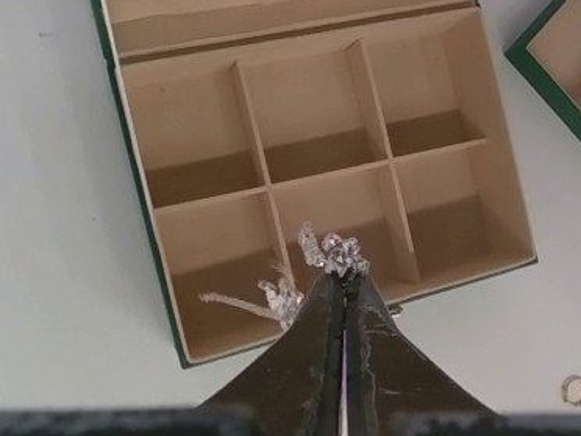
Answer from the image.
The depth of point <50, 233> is 16.2 in.
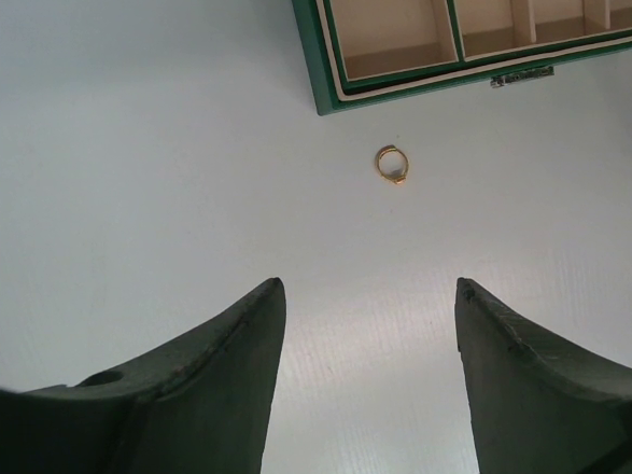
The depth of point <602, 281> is 13.5 in.
